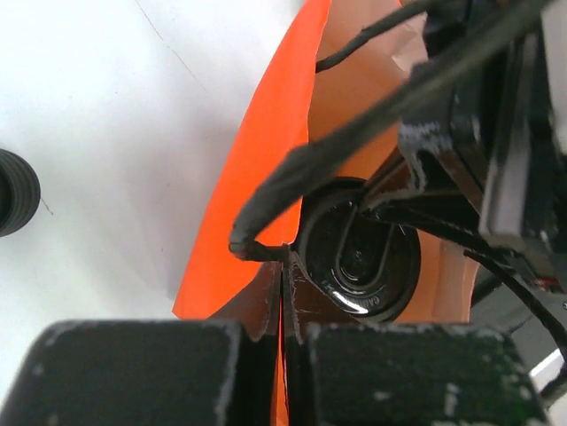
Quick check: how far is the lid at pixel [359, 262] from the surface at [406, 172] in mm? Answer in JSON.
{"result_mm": 69}
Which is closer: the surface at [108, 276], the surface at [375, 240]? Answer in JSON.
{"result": "surface at [375, 240]"}
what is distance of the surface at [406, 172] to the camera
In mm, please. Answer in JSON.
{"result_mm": 132}
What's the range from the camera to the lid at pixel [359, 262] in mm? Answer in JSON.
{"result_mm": 187}
